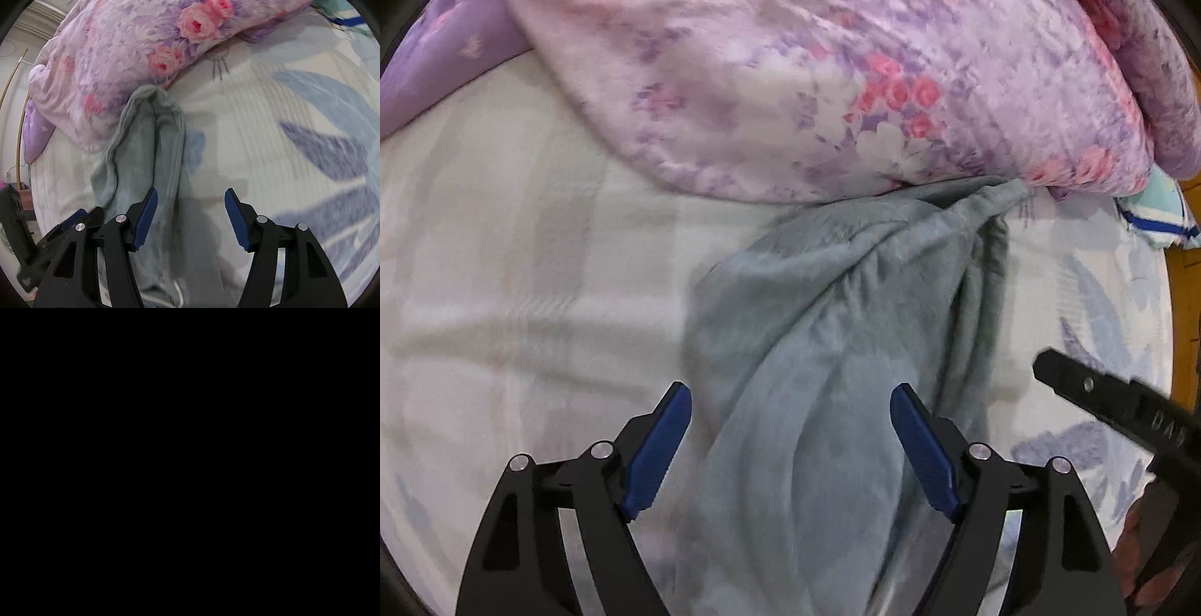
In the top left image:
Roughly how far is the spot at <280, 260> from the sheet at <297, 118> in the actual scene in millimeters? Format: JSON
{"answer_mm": 181}
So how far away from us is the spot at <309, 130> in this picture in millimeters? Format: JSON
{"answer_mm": 132}
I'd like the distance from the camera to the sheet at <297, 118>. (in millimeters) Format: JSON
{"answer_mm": 138}
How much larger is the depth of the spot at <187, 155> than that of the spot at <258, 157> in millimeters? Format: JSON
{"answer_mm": 27}
